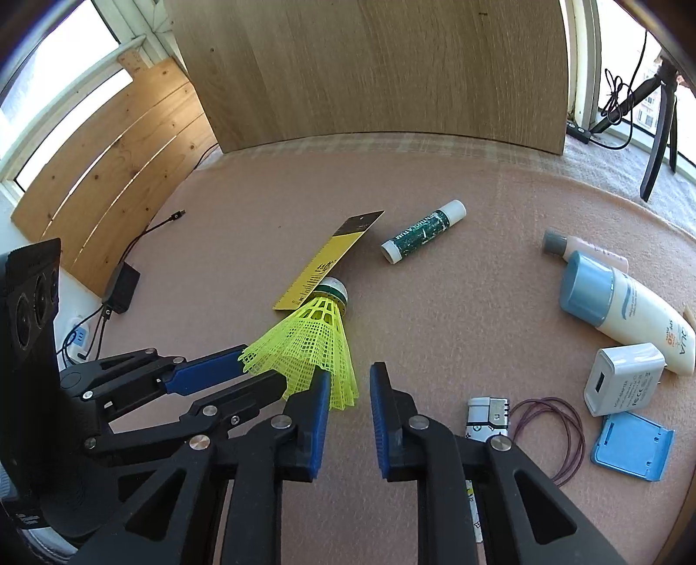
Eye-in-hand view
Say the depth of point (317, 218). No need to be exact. approx. 24 cm
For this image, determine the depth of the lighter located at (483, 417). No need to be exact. approx. 12 cm
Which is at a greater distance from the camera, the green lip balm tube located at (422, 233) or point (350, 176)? point (350, 176)
